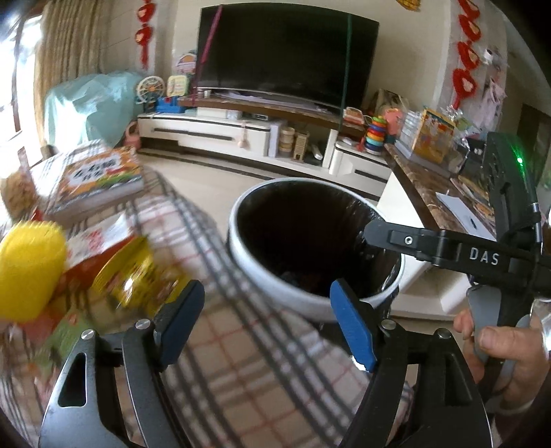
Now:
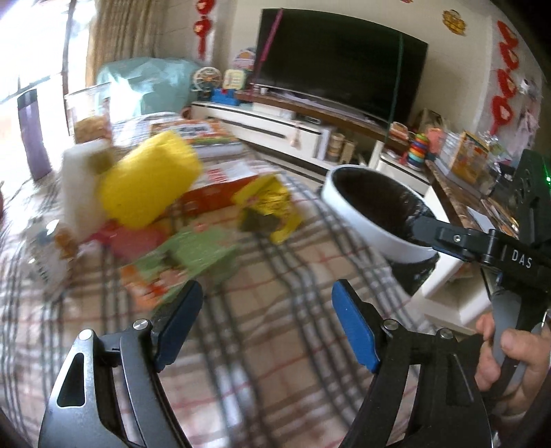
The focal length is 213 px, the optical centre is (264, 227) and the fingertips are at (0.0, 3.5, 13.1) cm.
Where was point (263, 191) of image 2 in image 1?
[127, 266]
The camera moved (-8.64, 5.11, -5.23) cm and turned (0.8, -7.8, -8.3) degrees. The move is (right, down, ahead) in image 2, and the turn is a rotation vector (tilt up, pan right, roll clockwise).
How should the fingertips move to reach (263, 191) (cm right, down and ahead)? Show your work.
Match in image 1: (127, 266)
Lens distortion: too large to triangulate
Depth: about 20.0 cm
Right of the camera = (x - centre x) * depth / focal length = (263 - 264) * 20.0 / 213 = -0.1 cm
Down from the camera = (y - centre y) * depth / focal length = (191 - 227) * 20.0 / 213 = -3.4 cm
Offset = (right, down, depth) - fingertips = (-0.1, -3.4, 20.0) - (0.0, 3.5, 13.1) = (-0.1, -6.9, 6.9) cm
Between the fingers? no
